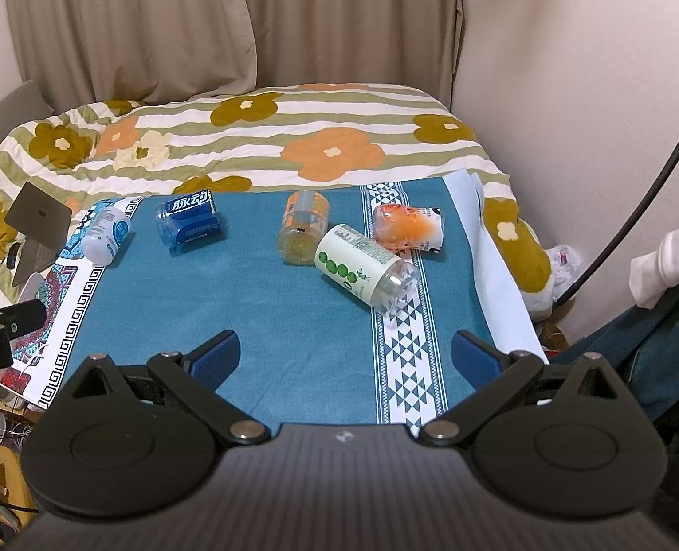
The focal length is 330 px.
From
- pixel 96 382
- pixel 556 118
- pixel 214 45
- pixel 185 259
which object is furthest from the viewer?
pixel 214 45

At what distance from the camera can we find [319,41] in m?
1.217

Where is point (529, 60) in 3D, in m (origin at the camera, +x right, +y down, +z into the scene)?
(0.595, -0.663, 0.741)

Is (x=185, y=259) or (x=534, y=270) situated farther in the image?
(x=534, y=270)

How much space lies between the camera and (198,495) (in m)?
0.040

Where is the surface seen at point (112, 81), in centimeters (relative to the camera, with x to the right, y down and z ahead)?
(-115.7, -96.3, 115.6)

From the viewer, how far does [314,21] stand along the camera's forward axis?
3.729 ft

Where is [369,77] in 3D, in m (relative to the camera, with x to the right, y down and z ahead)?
(0.140, -0.942, 1.371)

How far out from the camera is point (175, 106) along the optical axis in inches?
45.23

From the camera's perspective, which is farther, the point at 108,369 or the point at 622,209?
the point at 622,209

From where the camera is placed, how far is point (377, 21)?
1.141 meters

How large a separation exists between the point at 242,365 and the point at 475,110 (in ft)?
4.307

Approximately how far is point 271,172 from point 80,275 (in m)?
0.584

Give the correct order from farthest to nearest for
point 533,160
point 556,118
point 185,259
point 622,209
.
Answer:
point 533,160 > point 556,118 > point 622,209 > point 185,259

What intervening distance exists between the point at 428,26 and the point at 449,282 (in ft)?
4.547

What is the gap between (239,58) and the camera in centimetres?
113.0

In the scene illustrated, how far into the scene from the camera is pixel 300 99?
1.104 metres

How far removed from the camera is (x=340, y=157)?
35.46 inches

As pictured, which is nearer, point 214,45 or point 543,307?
point 543,307

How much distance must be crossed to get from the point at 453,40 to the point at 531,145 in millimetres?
674

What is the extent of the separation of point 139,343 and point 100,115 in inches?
59.01

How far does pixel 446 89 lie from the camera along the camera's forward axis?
1302mm

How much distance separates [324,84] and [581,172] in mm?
1082
